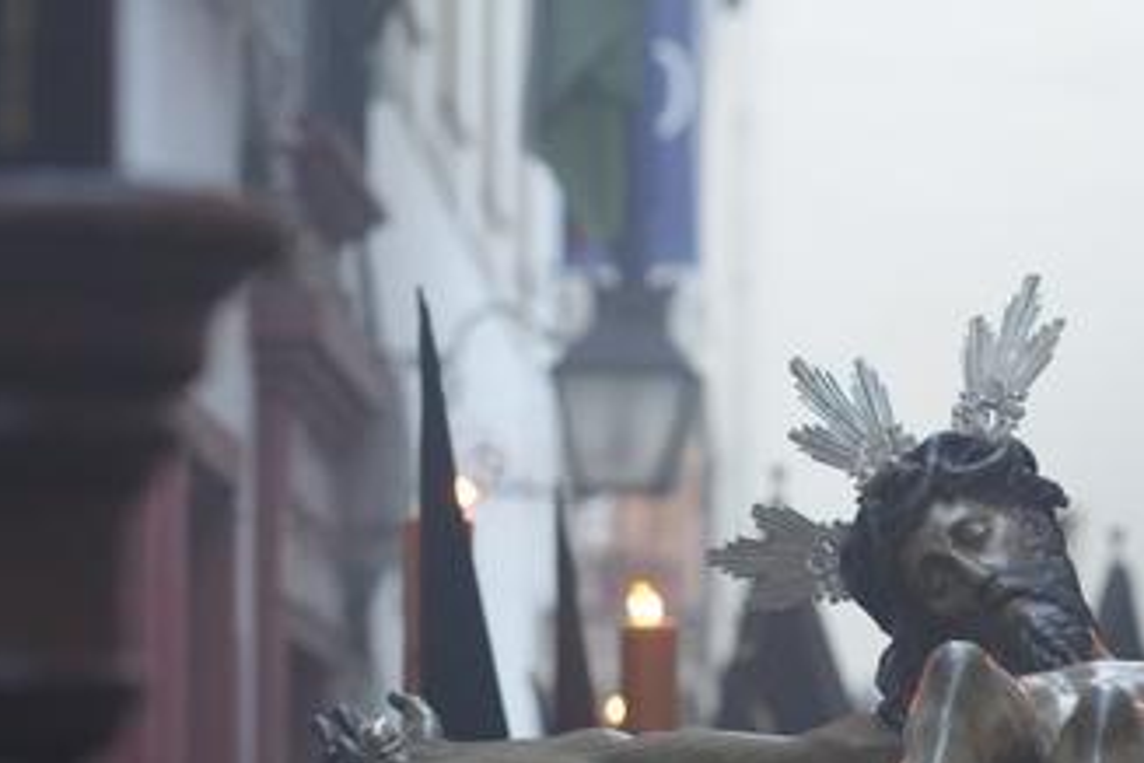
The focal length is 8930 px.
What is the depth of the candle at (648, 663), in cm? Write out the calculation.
Edges: (647, 579), (651, 730)
Physical size ≈ 16.5 cm
Apparent size = √((651 − 647)² + (730 − 579)²) = 151 px
Distance from the camera = focal length × physical size ÷ apparent size = 8930 × 16.5 ÷ 151 = 975.8 cm
